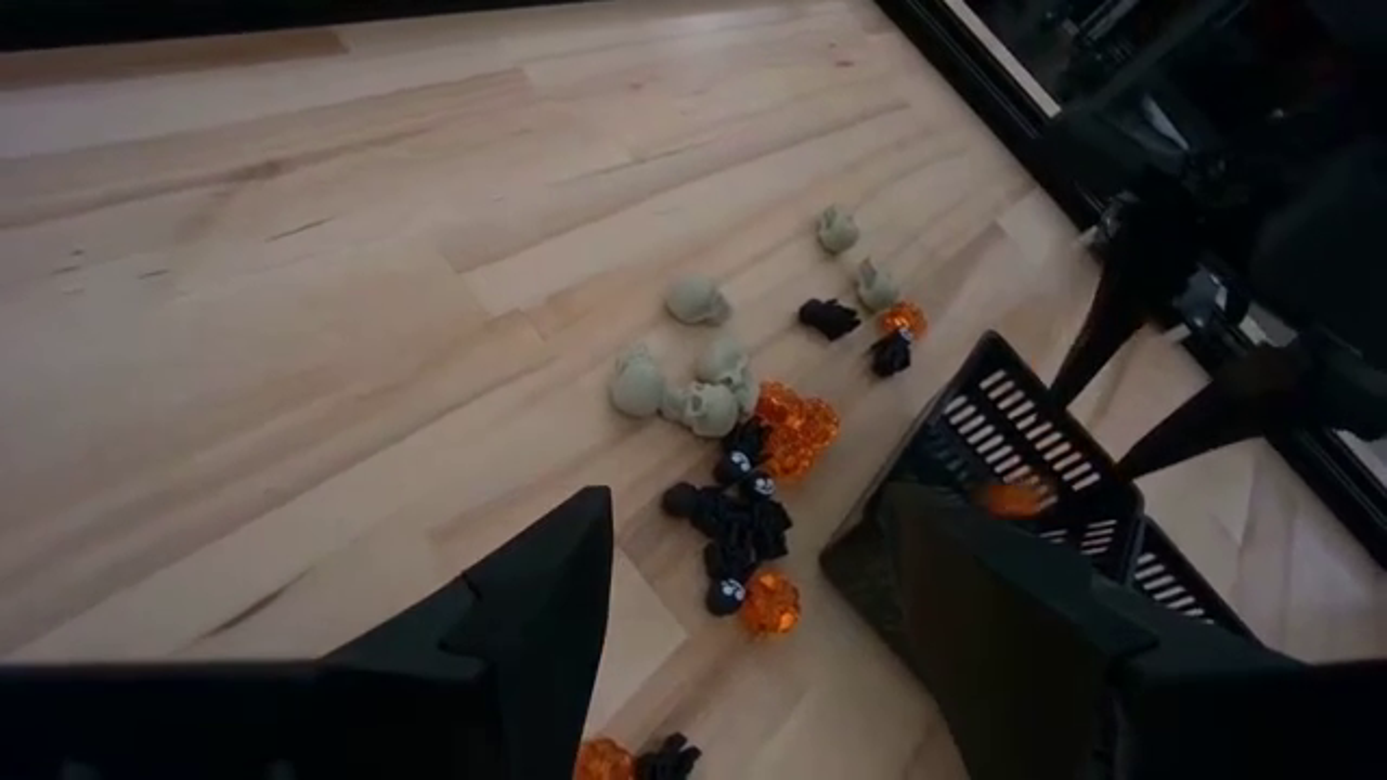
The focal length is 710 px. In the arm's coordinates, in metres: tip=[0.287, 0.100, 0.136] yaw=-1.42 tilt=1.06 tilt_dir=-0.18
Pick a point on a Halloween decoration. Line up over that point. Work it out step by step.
Halloween decoration: at (744, 434)
Spot straight below the gripper: (496, 700)
Error right in the picture ≈ 0.082 m
Error up in the picture ≈ 0.111 m
Picture right, in the arm's axes = (cos(yaw), sin(yaw)) = (cos(-1.42), sin(-1.42)) = (0.150, -0.989)
Picture up, in the arm's axes = (-sin(yaw), cos(yaw)) = (0.989, 0.150)
Move = error right · picture right + error up · picture up = 0.082 · (0.150, -0.989) + 0.111 · (0.989, 0.150) = (0.122, -0.064) m
Target = tip + move = (0.287, 0.100) + (0.122, -0.064) = (0.409, 0.036) m
Distance to move = √(0.122² + (-0.064)²) = 0.138 m
Lined up already (within 0.02 m)? 0.138 ≥ 0.02, so no
